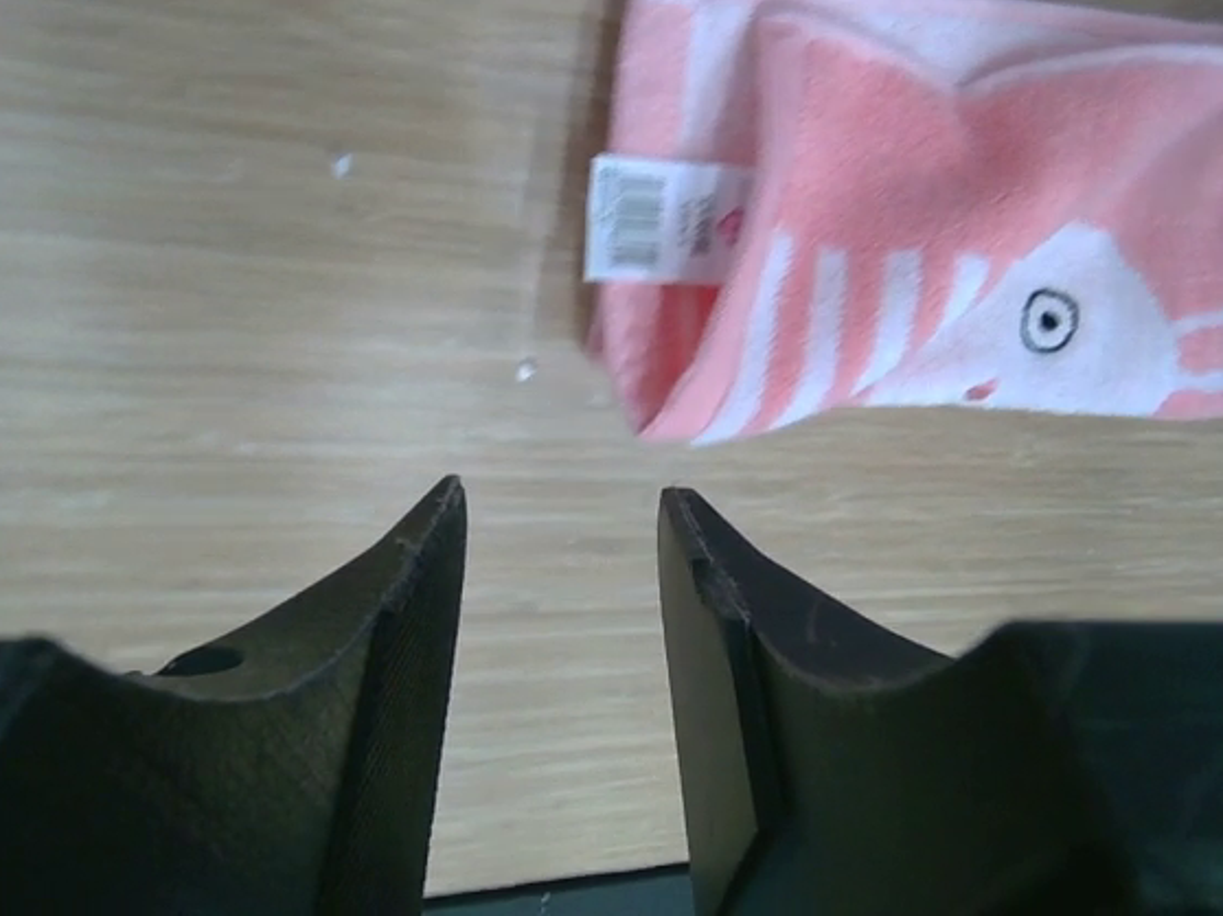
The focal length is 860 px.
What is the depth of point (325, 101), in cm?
20.9
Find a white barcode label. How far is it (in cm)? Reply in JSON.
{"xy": [665, 220], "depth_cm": 22.4}
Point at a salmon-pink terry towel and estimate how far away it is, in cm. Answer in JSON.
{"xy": [1015, 204], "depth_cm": 23.3}
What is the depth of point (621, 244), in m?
0.22
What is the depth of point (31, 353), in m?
0.21
